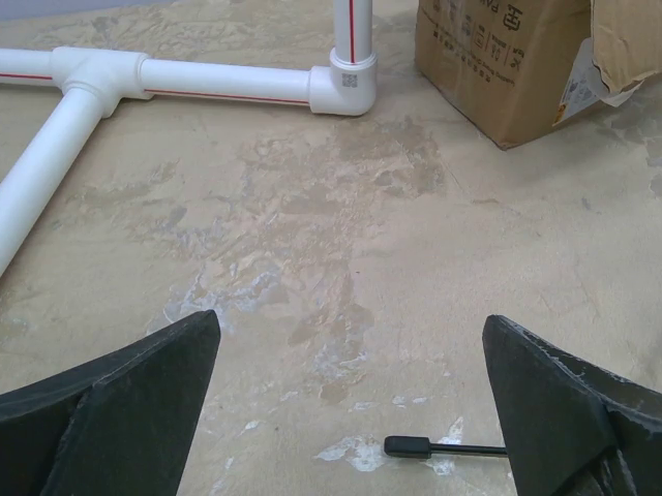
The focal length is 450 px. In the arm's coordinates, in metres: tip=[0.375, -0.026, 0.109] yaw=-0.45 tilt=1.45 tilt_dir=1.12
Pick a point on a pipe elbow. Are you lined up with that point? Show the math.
Pipe elbow: at (344, 87)
Spot straight below the gripper: (357, 407)
Gap right in the picture: about -0.011 m
Gap up in the picture: about 0.211 m
Picture right, in the arm's axes = (cos(yaw), sin(yaw)) = (cos(-0.45), sin(-0.45)) = (0.900, -0.435)
Picture up, in the arm's axes = (-sin(yaw), cos(yaw)) = (0.435, 0.900)
Move = gap right * picture right + gap up * picture up = -0.011 * (0.900, -0.435) + 0.211 * (0.435, 0.900) = (0.082, 0.195) m
Goal = tip + move = (0.375, -0.026) + (0.082, 0.195) = (0.457, 0.169) m
Distance to move = sqrt(0.082^2 + 0.195^2) = 0.212 m
Lined up (within 0.02 m)? 0.212 >= 0.02, so no
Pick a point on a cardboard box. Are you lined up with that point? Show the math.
Cardboard box: at (507, 72)
Spot straight below the gripper: (357, 407)
Gap right in the picture: about 0.096 m
Gap up in the picture: about 0.195 m
Picture right, in the arm's axes = (cos(yaw), sin(yaw)) = (cos(-0.45), sin(-0.45)) = (0.900, -0.435)
Picture up, in the arm's axes = (-sin(yaw), cos(yaw)) = (0.435, 0.900)
Move = gap right * picture right + gap up * picture up = 0.096 * (0.900, -0.435) + 0.195 * (0.435, 0.900) = (0.171, 0.134) m
Goal = tip + move = (0.375, -0.026) + (0.171, 0.134) = (0.546, 0.108) m
Distance to move = sqrt(0.171^2 + 0.134^2) = 0.217 m
Lined up (within 0.02 m)? 0.217 >= 0.02, so no
